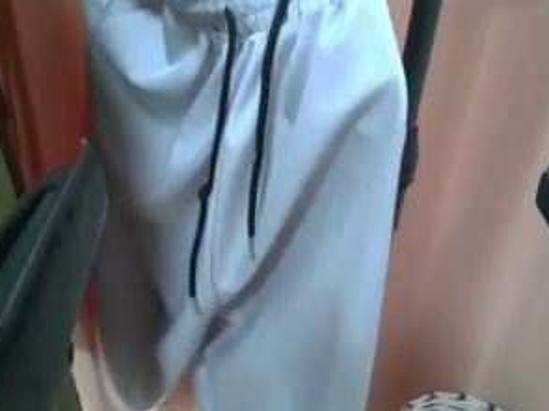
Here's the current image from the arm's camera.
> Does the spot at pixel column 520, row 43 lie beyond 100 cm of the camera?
Nope.
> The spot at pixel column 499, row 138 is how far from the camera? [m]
0.684 m.
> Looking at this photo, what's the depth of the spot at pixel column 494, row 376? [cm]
94.0 cm.
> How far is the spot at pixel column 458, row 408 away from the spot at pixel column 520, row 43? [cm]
42.7 cm.
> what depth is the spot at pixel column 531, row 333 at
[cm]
87.7 cm.
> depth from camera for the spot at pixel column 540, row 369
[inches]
36.4 in.
